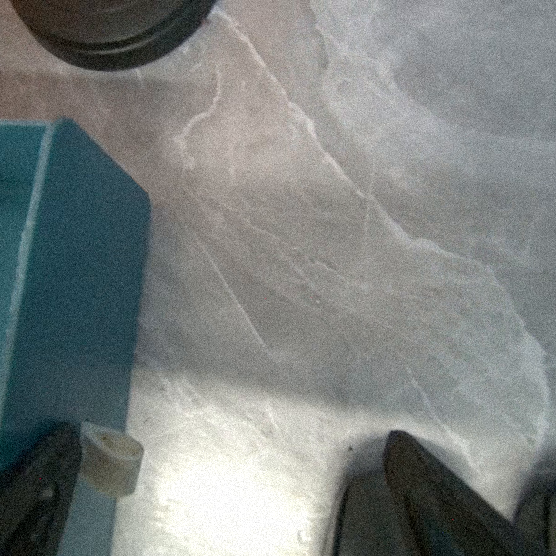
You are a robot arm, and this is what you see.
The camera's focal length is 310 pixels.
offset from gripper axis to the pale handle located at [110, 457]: 4.0 centimeters to the left, 0.7 centimeters down
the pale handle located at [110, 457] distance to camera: 10.1 centimeters
